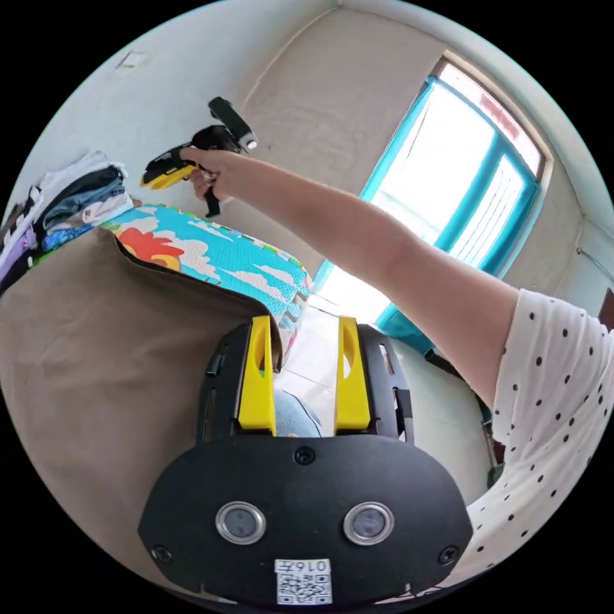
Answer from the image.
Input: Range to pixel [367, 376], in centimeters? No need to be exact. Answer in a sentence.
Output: I'd estimate 8 cm.
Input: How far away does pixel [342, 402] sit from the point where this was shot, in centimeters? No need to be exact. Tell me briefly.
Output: Somewhere near 7 cm.
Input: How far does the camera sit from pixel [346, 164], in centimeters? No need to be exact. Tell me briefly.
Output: About 113 cm from the camera.
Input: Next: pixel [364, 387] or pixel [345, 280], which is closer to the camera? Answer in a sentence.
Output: The nearer one is pixel [364, 387].
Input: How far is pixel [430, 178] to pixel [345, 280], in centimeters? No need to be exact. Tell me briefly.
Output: Around 144 cm, point to point.
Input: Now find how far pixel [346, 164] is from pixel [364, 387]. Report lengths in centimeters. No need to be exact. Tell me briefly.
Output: About 164 cm, straight-line.
